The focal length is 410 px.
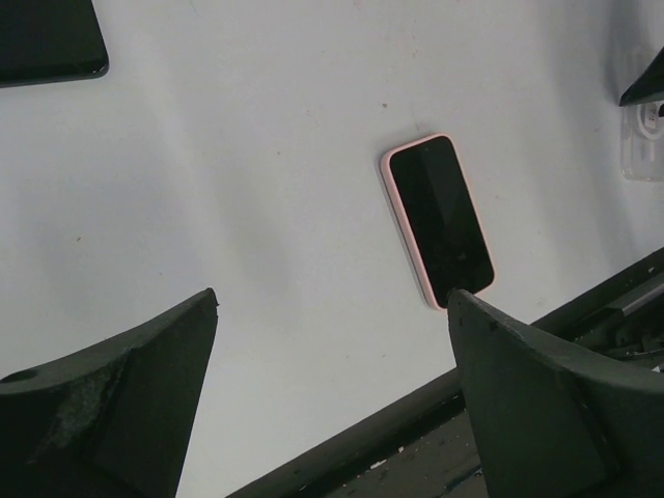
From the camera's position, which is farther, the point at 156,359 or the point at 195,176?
the point at 195,176

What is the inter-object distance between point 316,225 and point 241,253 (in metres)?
0.07

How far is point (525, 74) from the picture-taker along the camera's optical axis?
0.41 metres

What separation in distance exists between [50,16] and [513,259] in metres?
0.42

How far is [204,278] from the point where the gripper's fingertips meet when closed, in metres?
0.17

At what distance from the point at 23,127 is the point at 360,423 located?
33.0 centimetres

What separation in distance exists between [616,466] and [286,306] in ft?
0.89

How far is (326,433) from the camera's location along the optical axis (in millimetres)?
335

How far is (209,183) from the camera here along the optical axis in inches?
11.73

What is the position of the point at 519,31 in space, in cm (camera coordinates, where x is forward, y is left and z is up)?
(40.4, -18.5, 22.2)

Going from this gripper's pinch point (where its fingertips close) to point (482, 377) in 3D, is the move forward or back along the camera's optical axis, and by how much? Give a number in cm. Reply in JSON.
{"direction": "back", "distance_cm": 3.6}

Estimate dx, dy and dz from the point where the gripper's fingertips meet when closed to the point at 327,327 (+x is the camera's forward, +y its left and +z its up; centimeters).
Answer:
(18.4, 0.5, -4.4)

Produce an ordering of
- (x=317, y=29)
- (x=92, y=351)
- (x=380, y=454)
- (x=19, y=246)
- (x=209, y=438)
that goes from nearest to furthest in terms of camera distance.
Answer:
(x=92, y=351), (x=19, y=246), (x=209, y=438), (x=317, y=29), (x=380, y=454)

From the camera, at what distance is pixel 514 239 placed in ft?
1.33

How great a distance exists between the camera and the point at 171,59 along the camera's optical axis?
288 millimetres

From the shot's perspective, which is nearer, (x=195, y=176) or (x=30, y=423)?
(x=30, y=423)

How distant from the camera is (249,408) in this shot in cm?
31.1

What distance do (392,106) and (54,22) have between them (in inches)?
9.83

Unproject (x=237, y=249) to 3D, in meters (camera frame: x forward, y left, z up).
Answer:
(0.306, 0.074, 0.002)

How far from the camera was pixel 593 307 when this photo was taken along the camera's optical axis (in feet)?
1.49

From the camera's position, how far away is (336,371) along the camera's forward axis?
33.7cm

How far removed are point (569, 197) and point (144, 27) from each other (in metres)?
0.42

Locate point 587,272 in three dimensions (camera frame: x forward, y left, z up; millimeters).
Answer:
(445, -279, -22)

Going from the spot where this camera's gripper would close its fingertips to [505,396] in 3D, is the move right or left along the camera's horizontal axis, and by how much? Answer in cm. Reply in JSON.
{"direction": "right", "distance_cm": 4.4}

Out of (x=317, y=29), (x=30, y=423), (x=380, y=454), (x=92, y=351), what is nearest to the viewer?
(x=30, y=423)

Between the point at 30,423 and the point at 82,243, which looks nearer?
the point at 30,423

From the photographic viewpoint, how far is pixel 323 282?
1.087ft
